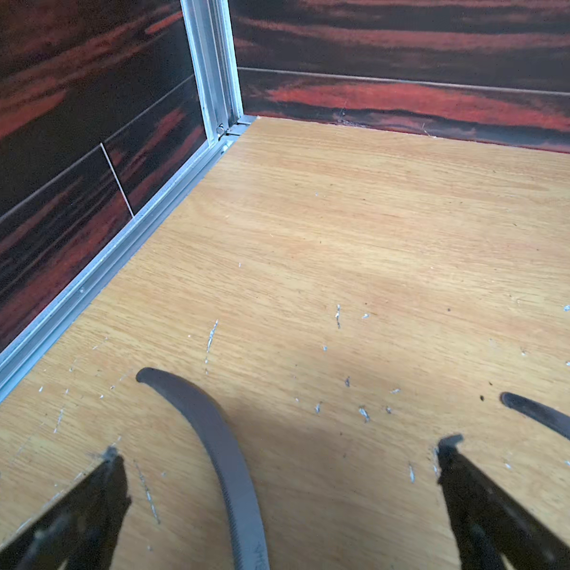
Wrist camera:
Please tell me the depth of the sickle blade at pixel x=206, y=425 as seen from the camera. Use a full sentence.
The camera is 7.0 inches from the sickle blade at pixel x=206, y=425.
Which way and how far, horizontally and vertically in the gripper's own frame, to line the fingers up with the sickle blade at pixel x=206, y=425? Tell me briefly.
The gripper should go 1.6 inches left and 2.2 inches down.
